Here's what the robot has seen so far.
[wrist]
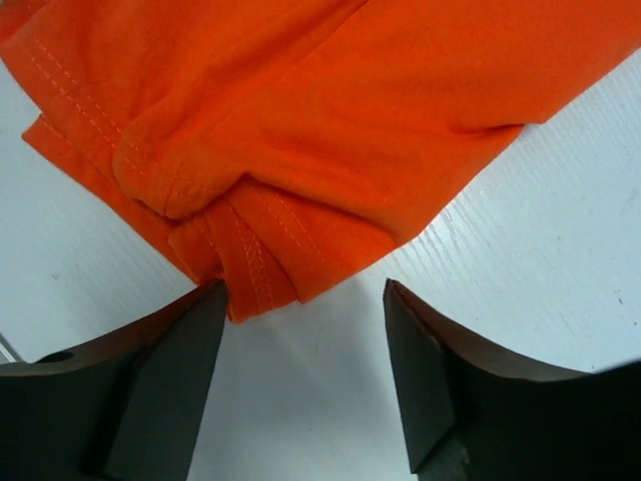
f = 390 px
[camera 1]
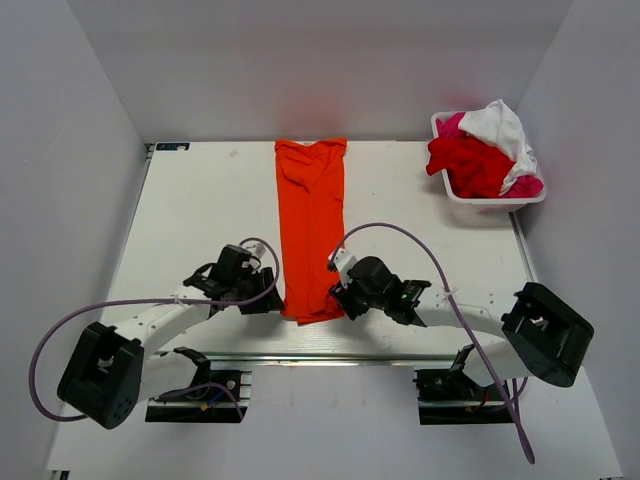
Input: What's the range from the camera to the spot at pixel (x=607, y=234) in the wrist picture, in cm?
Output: Looks like 18.3cm.
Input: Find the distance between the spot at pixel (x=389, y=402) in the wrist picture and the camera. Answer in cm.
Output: That's 18.7cm.
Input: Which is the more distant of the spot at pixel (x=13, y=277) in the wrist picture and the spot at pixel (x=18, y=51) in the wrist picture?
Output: The spot at pixel (x=13, y=277) in the wrist picture is further.
